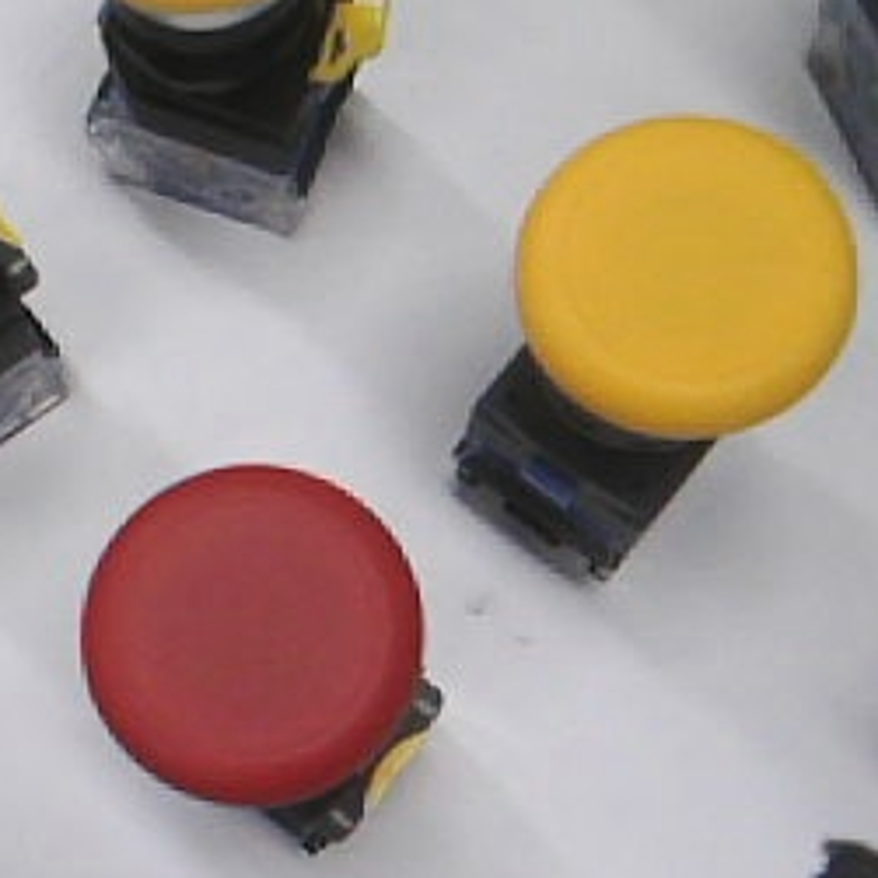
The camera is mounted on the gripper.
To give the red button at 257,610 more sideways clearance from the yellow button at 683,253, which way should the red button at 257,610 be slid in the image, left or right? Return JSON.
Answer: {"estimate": "left"}
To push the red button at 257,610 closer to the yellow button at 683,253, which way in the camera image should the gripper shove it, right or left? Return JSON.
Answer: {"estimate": "right"}
